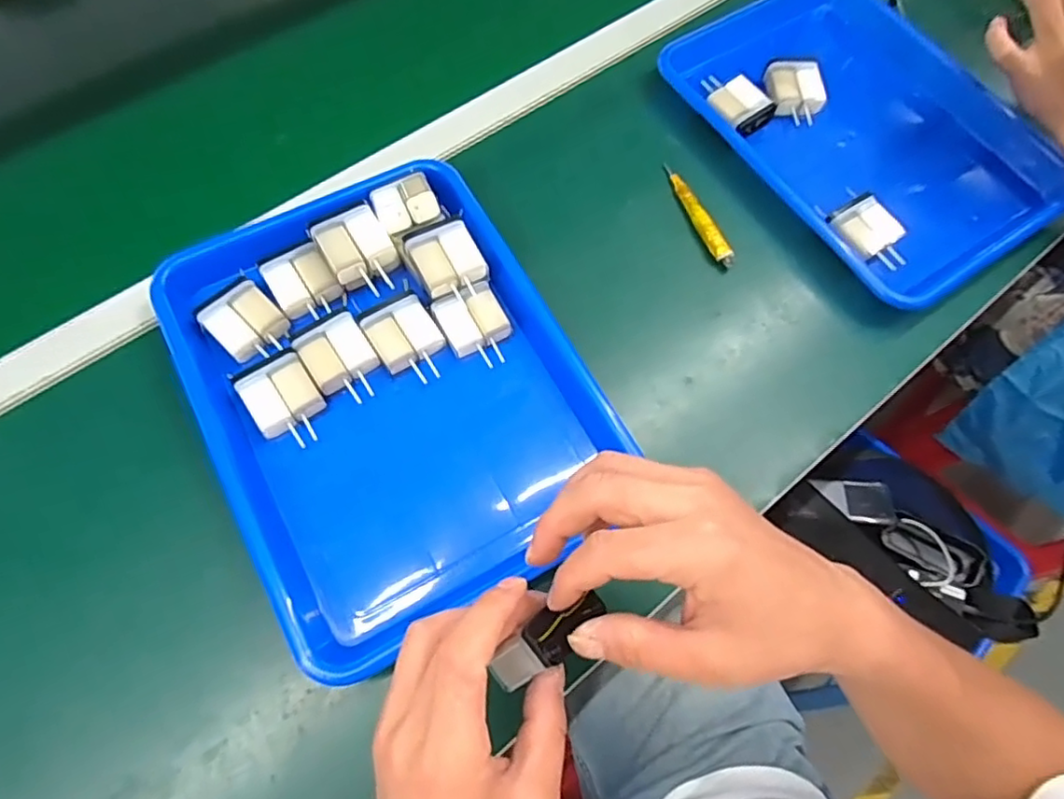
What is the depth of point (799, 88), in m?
0.558
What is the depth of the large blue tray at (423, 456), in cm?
43.5
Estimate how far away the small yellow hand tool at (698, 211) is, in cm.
53.1
